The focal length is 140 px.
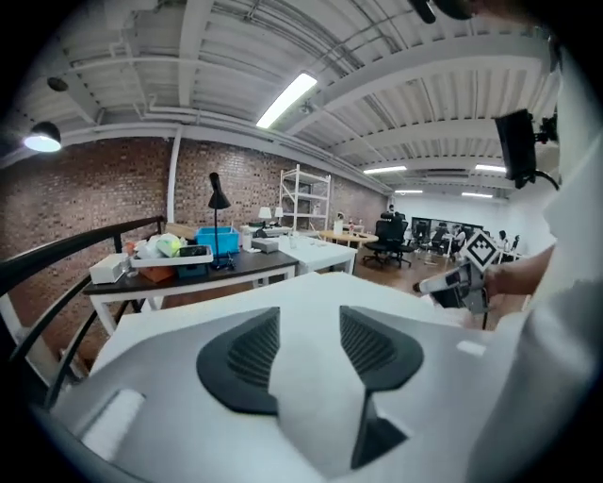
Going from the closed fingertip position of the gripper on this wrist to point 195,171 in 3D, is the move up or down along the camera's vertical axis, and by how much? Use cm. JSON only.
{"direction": "up", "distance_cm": 124.6}

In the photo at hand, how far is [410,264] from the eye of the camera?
2.99 m

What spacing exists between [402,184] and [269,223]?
20.381 ft

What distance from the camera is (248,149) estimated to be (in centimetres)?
253.2

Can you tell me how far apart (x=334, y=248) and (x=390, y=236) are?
2.63m

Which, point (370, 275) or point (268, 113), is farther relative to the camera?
point (370, 275)

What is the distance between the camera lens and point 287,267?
0.87 meters

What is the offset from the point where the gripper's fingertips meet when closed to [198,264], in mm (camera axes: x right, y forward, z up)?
(-513, 466, -71)

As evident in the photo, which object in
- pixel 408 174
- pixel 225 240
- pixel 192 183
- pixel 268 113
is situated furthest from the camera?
pixel 408 174

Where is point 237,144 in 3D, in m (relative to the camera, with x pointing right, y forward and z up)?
(-1.324, 2.356, 1.841)

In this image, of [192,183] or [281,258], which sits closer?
[281,258]

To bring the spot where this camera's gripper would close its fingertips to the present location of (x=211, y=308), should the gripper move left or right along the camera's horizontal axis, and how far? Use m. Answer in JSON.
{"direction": "left", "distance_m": 0.295}

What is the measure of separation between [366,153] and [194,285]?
4701 mm

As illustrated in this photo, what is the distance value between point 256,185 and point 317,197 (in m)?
1.32

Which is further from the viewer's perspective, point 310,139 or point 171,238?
point 310,139

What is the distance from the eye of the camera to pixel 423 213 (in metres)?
5.28

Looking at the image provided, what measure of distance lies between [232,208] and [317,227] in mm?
2304

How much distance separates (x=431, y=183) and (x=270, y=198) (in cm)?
644.1

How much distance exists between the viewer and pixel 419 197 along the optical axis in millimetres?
5264

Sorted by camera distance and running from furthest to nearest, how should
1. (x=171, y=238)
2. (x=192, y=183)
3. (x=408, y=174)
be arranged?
(x=408, y=174) > (x=192, y=183) > (x=171, y=238)

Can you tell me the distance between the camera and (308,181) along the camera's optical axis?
3325 millimetres

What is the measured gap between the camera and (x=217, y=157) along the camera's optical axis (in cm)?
220.3

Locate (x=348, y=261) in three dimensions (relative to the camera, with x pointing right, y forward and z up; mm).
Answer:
(377, 1218, -206)

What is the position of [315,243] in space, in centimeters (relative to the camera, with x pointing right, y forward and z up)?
(9.5, 136.6, -5.3)

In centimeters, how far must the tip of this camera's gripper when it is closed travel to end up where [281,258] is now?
85.7

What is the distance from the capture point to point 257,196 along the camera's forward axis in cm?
284.5

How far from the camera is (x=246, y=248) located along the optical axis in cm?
105.4
